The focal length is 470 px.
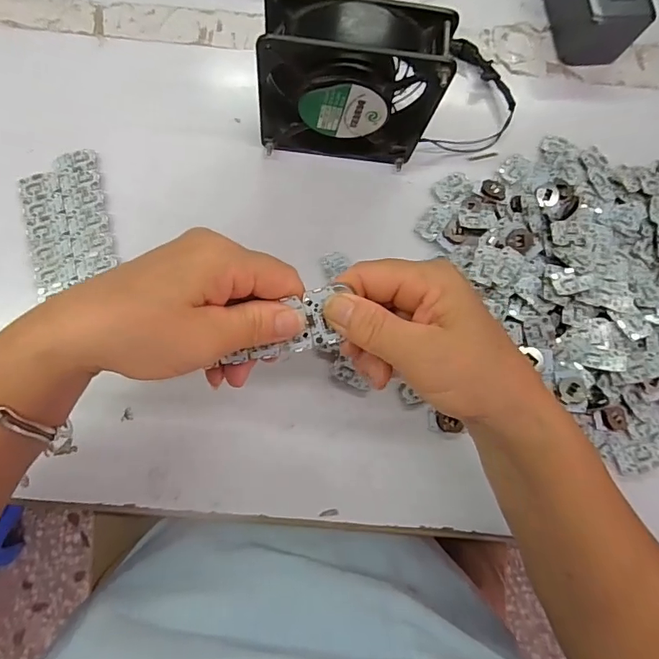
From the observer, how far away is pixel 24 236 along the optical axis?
0.337 metres

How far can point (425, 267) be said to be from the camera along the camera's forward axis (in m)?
0.241

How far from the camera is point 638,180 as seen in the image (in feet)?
1.263

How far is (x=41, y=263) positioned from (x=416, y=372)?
28.4 cm

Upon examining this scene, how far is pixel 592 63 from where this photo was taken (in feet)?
1.338

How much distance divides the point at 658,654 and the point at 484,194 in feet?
0.948

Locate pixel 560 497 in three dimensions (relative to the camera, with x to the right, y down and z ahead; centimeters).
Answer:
(11.5, 8.3, 25.5)

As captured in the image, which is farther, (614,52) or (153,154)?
(614,52)

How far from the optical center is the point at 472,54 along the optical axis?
391 millimetres

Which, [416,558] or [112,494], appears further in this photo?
[416,558]

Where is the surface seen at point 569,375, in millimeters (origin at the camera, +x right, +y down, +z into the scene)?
(168, 31, 352)

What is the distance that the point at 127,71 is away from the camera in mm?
369

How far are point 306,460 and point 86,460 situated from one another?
0.498ft

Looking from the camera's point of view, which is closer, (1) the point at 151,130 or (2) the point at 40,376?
(2) the point at 40,376

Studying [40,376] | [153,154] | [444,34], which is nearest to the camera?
[40,376]

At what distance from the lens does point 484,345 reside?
0.742 feet

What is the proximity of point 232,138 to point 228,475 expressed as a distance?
10.29 inches

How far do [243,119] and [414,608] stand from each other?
1.201ft

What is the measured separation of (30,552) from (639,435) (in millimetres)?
1127

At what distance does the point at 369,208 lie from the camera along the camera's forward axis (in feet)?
1.232

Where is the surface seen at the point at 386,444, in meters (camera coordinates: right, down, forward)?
(0.039, 0.081, 0.349)

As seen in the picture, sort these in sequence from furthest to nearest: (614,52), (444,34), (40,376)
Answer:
(614,52)
(444,34)
(40,376)

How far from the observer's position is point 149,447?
0.328m
